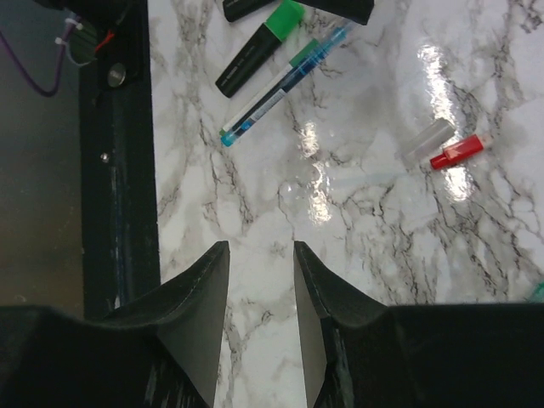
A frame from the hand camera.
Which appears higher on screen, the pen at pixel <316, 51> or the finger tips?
The pen at pixel <316, 51>
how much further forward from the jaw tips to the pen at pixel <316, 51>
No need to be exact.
13 cm
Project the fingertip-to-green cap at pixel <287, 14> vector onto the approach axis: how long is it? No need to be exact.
24 cm
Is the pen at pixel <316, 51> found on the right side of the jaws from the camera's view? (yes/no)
Yes
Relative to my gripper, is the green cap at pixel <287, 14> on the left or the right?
Right
